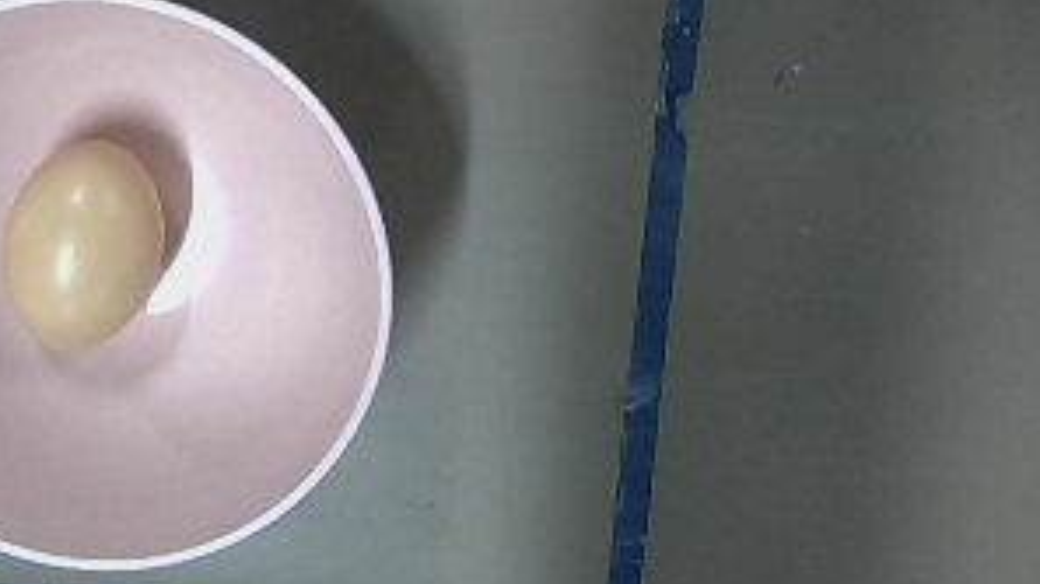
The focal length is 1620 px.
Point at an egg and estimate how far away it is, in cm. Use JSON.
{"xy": [85, 239], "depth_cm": 43.1}
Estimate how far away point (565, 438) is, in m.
0.481
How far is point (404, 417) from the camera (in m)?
0.482
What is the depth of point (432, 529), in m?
0.489
